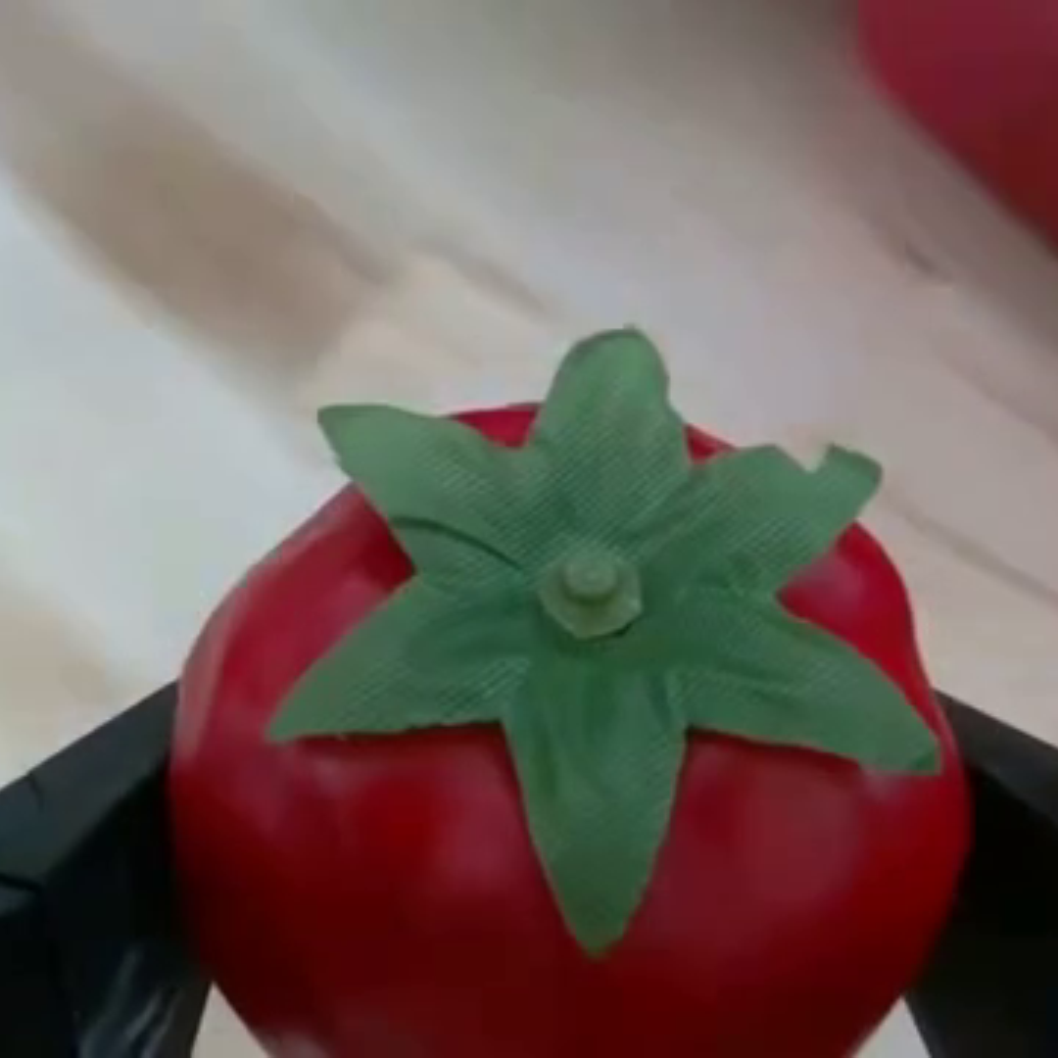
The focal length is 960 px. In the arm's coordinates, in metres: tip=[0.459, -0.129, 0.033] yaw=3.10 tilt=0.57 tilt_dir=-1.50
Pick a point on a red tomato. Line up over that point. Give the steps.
Red tomato: pixel (380, 936)
Spot straight below the gripper: (539, 696)
Error right in the image ≈ -0.012 m
Error up in the image ≈ -0.018 m
Image right, in the arm's axes = (cos(yaw), sin(yaw)) = (cos(3.10), sin(3.10)) = (-0.999, 0.042)
Image up, in the arm's axes = (-sin(yaw), cos(yaw)) = (-0.042, -0.999)
Move = error right × image right + error up × image up = -0.012 × (-0.999, 0.042) + (-0.018) × (-0.042, -0.999) = (0.013, 0.017) m
Target = tip + move = (0.459, -0.129) + (0.013, 0.017) = (0.472, -0.112) m
Length of the move = √(0.013² + 0.017²) = 0.021 m
Lined up to begin with (within 0.02 m)? 0.021 ≥ 0.02, so no
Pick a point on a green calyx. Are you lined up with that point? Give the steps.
Green calyx: pixel (589, 627)
Spot straight below the gripper: (539, 696)
Error right in the image ≈ 0.002 m
Error up in the image ≈ 0.003 m
Image right, in the arm's axes = (cos(yaw), sin(yaw)) = (cos(3.10), sin(3.10)) = (-0.999, 0.042)
Image up, in the arm's axes = (-sin(yaw), cos(yaw)) = (-0.042, -0.999)
Move = error right × image right + error up × image up = 0.002 × (-0.999, 0.042) + 0.003 × (-0.042, -0.999) = (-0.002, -0.003) m
Target = tip + move = (0.459, -0.129) + (-0.002, -0.003) = (0.457, -0.132) m
Length of the move = √((-0.002)² + (-0.003)²) = 0.004 m
Lined up (within 0.02 m)? 0.004 < 0.02, so yes
